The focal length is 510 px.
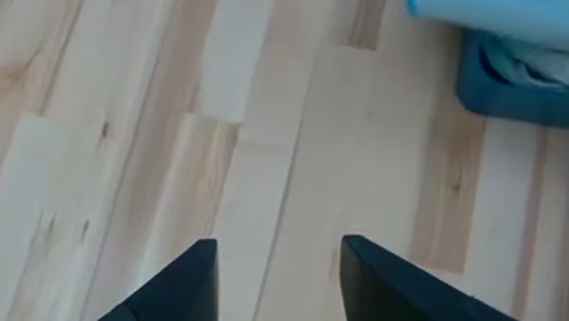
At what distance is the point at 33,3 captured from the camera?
416 mm

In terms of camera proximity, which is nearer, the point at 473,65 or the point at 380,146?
the point at 473,65

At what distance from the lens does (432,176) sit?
15.11 inches

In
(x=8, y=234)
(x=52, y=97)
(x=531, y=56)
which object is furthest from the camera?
(x=52, y=97)

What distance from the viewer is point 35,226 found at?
36.9cm

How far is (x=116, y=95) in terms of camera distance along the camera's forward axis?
396 millimetres

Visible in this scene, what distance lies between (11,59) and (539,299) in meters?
0.44

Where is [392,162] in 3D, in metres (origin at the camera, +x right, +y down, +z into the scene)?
(0.078, 0.001, 0.386)

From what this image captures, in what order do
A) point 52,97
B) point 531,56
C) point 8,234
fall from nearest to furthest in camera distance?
point 531,56, point 8,234, point 52,97

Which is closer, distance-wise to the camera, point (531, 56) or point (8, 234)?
point (531, 56)

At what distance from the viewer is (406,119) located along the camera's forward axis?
0.40 metres

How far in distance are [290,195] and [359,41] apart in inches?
5.27

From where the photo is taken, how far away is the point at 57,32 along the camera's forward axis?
409 millimetres

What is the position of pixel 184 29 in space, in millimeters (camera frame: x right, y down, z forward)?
(-82, -107, 412)

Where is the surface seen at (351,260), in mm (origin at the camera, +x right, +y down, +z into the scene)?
(13, 19, 101)

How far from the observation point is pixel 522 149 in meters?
0.39

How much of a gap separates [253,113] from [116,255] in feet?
0.49

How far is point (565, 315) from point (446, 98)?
16.9cm

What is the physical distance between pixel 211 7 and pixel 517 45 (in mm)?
226

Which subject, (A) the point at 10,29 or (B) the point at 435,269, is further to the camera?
(A) the point at 10,29

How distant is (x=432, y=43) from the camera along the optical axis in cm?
41.1

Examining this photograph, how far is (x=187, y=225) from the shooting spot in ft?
1.22

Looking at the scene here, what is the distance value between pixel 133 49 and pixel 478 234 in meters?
0.30
